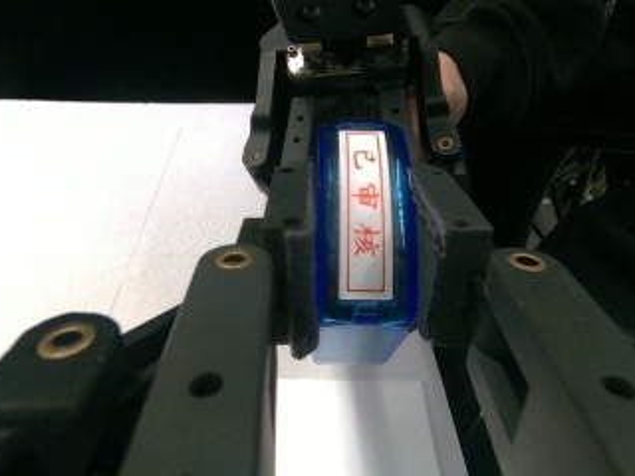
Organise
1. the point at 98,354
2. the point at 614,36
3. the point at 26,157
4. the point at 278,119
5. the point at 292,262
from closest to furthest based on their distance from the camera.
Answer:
the point at 98,354, the point at 292,262, the point at 278,119, the point at 614,36, the point at 26,157

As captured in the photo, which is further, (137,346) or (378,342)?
(378,342)

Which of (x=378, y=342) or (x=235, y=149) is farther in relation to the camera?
(x=235, y=149)

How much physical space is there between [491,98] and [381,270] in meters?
0.25

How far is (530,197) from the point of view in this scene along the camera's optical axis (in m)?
0.39

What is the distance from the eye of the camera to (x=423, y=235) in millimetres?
91

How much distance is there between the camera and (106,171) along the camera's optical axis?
0.39 m

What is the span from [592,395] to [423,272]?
4.3cm

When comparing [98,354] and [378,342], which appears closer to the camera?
[98,354]

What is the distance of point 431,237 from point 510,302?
0.071 ft

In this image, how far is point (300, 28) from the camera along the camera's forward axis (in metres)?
0.15

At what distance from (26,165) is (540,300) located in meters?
0.44

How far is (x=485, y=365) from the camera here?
0.268ft

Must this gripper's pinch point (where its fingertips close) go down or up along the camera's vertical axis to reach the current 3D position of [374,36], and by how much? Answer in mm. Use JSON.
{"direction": "up", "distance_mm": 72}

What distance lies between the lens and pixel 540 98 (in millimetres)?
309

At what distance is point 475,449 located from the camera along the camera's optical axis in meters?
0.22

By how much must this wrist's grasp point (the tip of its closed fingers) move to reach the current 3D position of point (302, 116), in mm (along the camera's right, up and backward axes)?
(-13, 43, -60)

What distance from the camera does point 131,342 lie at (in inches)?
2.89

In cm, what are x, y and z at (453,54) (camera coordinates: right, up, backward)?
(8.5, 11.4, -26.5)

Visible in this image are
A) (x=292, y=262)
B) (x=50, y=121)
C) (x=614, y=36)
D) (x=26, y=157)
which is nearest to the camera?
(x=292, y=262)

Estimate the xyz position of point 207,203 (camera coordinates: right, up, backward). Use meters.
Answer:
(-0.091, 0.029, -0.358)

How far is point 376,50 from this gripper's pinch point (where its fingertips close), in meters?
0.09

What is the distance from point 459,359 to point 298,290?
20.0 cm

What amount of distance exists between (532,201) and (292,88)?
1.016 ft

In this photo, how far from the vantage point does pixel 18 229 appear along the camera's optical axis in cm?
32.7

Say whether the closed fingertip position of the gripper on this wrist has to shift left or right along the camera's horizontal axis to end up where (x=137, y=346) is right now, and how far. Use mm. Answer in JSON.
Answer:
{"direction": "left", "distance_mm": 38}

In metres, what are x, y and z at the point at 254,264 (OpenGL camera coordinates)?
(-0.011, -0.005, -0.078)
